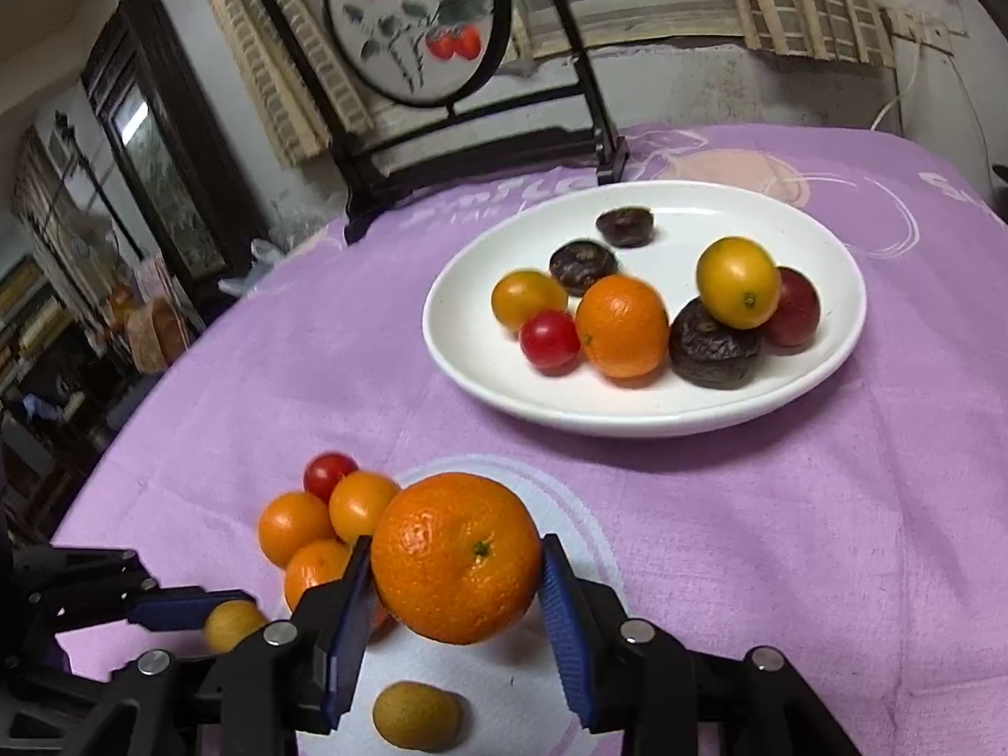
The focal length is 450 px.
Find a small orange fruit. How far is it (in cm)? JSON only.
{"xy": [457, 544], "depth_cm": 10.1}
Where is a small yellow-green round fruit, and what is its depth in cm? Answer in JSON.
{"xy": [416, 716], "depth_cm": 12.1}
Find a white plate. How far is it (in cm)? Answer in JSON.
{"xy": [469, 346], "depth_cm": 25.1}
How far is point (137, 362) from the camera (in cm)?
175.5
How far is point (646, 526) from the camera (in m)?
0.157
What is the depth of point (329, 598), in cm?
9.1
